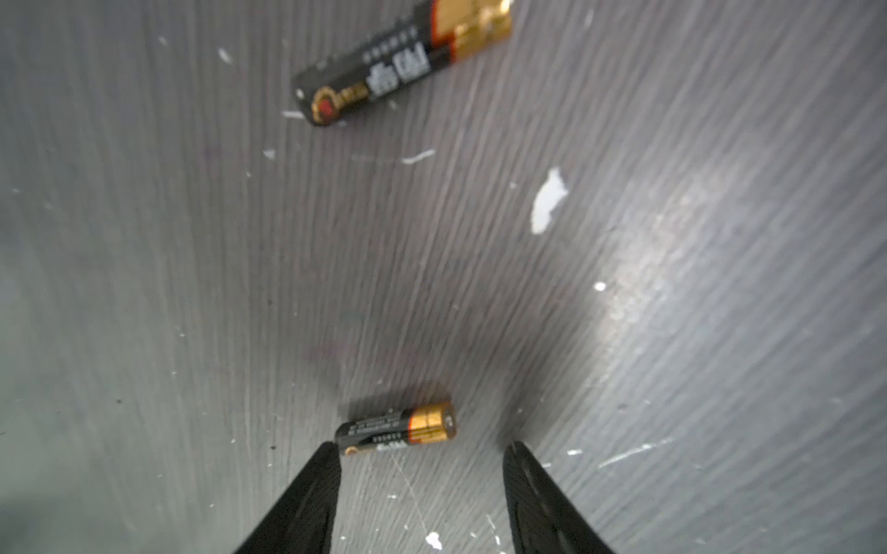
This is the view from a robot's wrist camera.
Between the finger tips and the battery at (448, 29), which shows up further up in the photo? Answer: The battery at (448, 29)
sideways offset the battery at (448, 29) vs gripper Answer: Right: 0.005 m
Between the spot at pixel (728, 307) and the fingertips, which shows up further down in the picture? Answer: The fingertips
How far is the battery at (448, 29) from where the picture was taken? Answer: 0.052 m
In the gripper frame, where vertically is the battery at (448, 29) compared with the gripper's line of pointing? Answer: Up: 0.099 m
